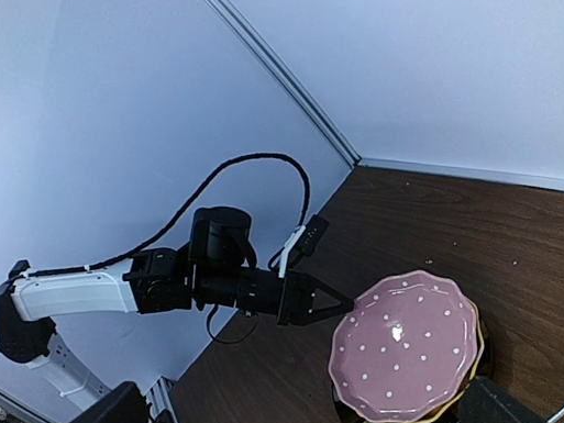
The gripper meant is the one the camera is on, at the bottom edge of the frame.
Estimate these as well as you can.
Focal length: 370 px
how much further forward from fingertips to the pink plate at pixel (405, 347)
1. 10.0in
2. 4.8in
1
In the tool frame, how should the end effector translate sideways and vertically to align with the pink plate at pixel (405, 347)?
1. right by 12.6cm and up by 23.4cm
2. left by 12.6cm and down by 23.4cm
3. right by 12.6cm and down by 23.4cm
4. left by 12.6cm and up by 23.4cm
3
